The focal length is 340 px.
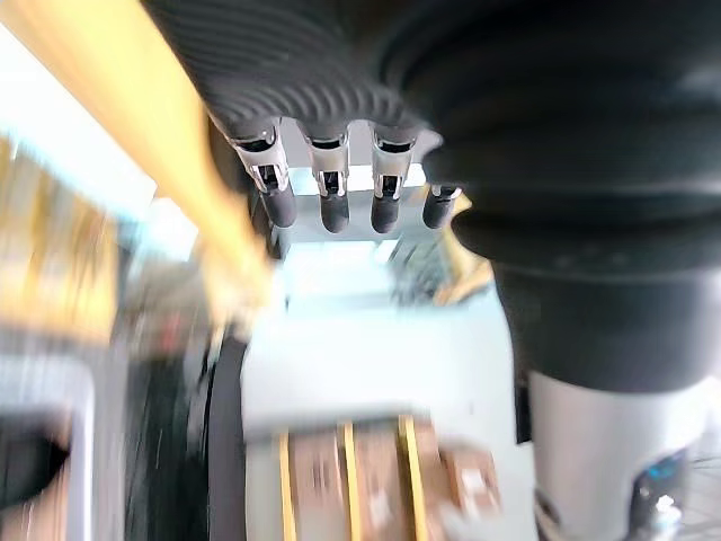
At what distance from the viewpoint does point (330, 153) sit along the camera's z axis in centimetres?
14.6

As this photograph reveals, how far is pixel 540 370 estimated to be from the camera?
69mm

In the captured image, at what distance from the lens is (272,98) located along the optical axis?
0.268ft

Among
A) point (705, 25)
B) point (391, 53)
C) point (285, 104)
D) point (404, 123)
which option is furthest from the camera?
point (404, 123)

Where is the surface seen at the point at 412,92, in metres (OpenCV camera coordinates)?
(0.008, -0.037, 0.067)

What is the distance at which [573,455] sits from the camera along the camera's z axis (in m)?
0.07

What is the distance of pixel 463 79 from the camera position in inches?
2.16

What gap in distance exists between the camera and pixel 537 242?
0.06 metres

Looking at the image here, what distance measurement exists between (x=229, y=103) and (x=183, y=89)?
30.5cm

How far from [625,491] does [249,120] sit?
0.12 metres

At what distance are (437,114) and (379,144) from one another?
0.256ft

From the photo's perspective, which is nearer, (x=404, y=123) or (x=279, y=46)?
(x=279, y=46)

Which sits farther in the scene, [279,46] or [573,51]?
[279,46]

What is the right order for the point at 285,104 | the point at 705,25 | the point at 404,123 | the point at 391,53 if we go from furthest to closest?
1. the point at 404,123
2. the point at 285,104
3. the point at 391,53
4. the point at 705,25

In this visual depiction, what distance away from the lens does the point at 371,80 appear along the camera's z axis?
0.236ft

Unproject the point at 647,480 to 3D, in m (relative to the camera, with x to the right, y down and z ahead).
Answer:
(0.051, 0.037, 0.063)

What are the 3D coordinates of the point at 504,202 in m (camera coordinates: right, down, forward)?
(0.023, -0.014, 0.059)

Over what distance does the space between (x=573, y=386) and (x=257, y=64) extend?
89 mm

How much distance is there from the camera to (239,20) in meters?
0.06

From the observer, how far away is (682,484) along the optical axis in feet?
0.20

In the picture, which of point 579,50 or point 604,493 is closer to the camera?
point 579,50

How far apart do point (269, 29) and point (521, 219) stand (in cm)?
5.7
